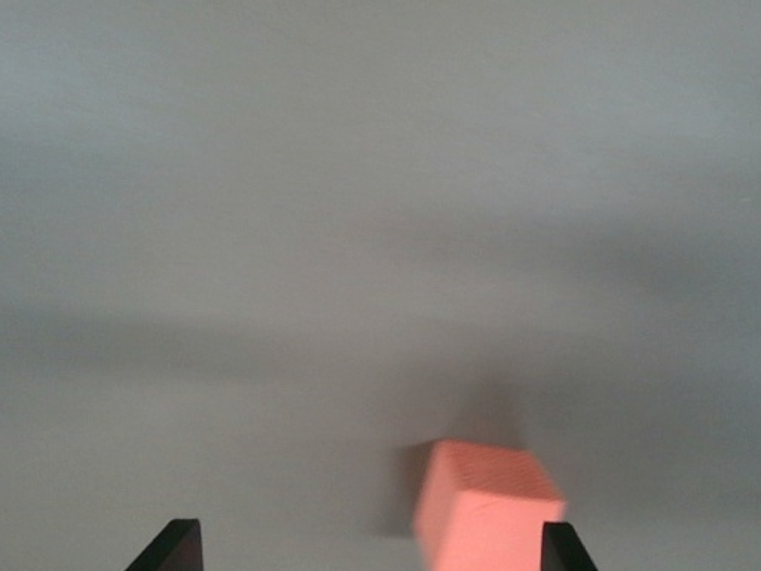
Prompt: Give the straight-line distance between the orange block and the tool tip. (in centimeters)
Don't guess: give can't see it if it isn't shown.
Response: 15.2 cm.

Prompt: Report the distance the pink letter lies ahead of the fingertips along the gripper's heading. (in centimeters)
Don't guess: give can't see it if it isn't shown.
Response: can't see it

